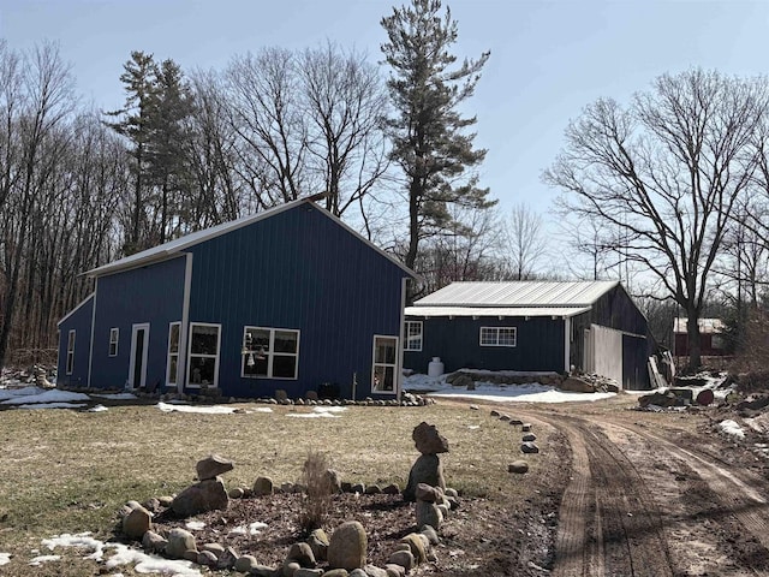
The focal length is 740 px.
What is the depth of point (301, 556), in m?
5.098
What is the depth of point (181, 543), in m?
5.363
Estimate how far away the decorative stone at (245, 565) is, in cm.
505.5
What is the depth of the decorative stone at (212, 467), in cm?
663.3
